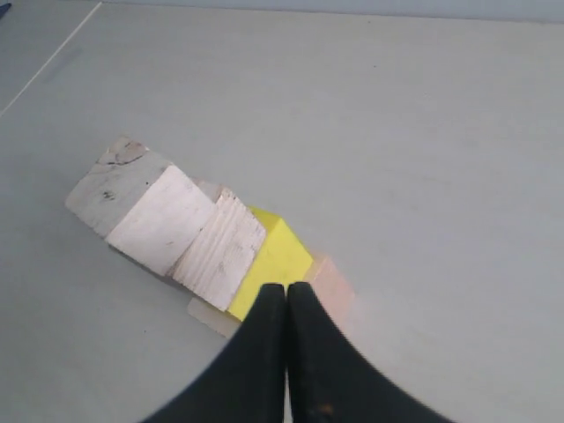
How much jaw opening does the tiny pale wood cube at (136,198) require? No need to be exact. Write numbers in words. five centimetres
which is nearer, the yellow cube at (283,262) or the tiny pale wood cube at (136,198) the tiny pale wood cube
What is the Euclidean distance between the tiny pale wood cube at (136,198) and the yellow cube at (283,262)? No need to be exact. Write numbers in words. eleven centimetres
